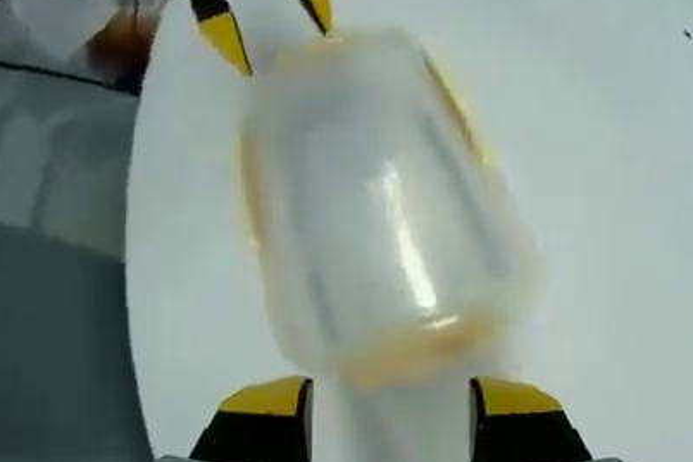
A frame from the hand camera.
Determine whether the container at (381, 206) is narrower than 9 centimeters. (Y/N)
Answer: N
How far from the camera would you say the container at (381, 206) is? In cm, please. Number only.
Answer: 23.6
